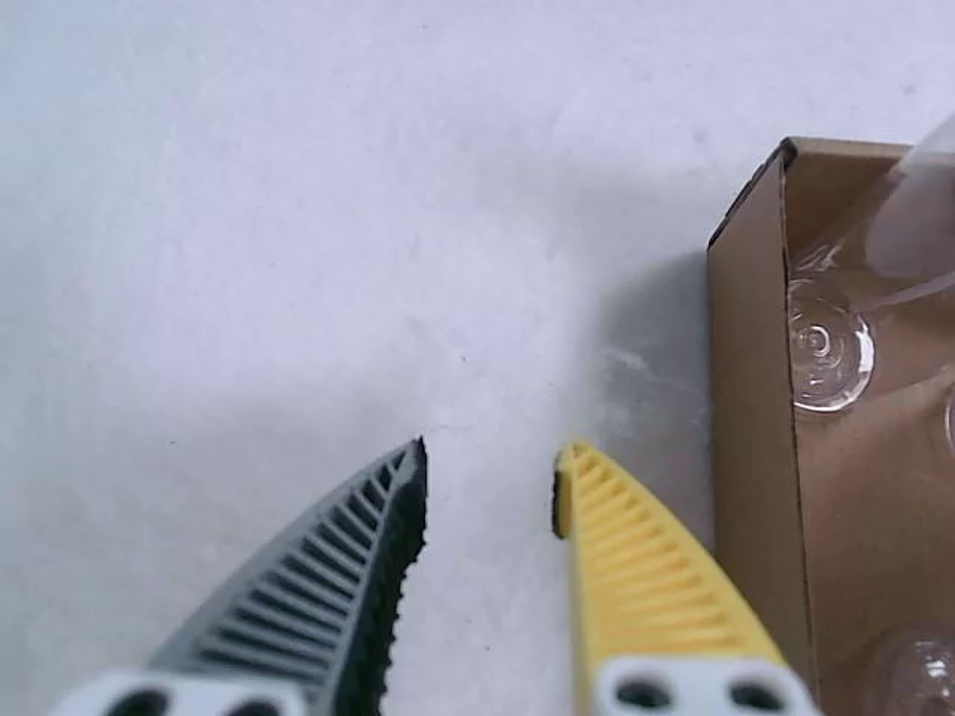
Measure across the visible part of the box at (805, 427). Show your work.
Real span ≈ 6.2 cm
Edges: (711, 429), (923, 425)
Span in pixels = √((923 - 711)² + (429 - 425)²) = 212 px
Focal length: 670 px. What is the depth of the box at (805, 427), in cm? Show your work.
Distance from the camera = focal length × real span / span in pixels = 670 × 6.2 / 212 = 19.6 cm
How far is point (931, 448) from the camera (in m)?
0.188
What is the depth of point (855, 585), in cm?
17.4
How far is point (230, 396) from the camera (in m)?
0.185
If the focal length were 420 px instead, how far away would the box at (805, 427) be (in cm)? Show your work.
Distance from the camera = focal length × real span / span in pixels = 420 × 6.2 / 212 = 12.3 cm
